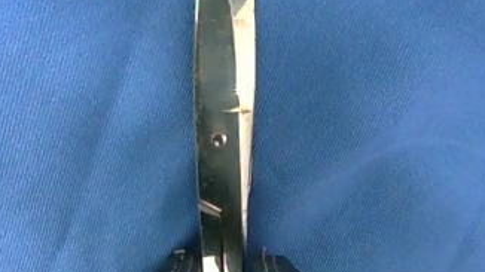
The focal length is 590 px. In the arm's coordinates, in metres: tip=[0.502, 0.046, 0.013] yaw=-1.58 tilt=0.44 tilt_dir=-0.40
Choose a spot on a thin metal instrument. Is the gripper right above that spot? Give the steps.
Thin metal instrument: at (225, 40)
Going straight down, the gripper lands at: (216, 257)
Gap right in the image: about 0.001 m
Gap up in the image: about 0.056 m
Image right, in the arm's axes = (cos(yaw), sin(yaw)) = (cos(-1.58), sin(-1.58)) = (-0.009, -1.000)
Image up, in the arm's axes = (-sin(yaw), cos(yaw)) = (1.000, -0.009)
Move = gap right * image right + gap up * image up = 0.001 * (-0.009, -1.000) + 0.056 * (1.000, -0.009) = (0.056, -0.002) m
Target = tip + move = (0.502, 0.046) + (0.056, -0.002) = (0.558, 0.044) m
Distance to move = sqrt(0.056^2 + (-0.002)^2) = 0.056 m
Lined up (within 0.02 m)? 0.056 >= 0.02, so no
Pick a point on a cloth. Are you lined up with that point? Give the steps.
Cloth: at (479, 159)
Going straight down, the gripper lands at: (216, 257)
Gap right in the image: about 0.067 m
Gap up in the image: about 0.024 m
Image right, in the arm's axes = (cos(yaw), sin(yaw)) = (cos(-1.58), sin(-1.58)) = (-0.009, -1.000)
Image up, in the arm's axes = (-sin(yaw), cos(yaw)) = (1.000, -0.009)
Move = gap right * image right + gap up * image up = 0.067 * (-0.009, -1.000) + 0.024 * (1.000, -0.009) = (0.023, -0.067) m
Target = tip + move = (0.502, 0.046) + (0.023, -0.067) = (0.525, -0.021) m
Distance to move = sqrt(0.023^2 + (-0.067)^2) = 0.071 m
Lined up (within 0.02 m)? 0.071 >= 0.02, so no
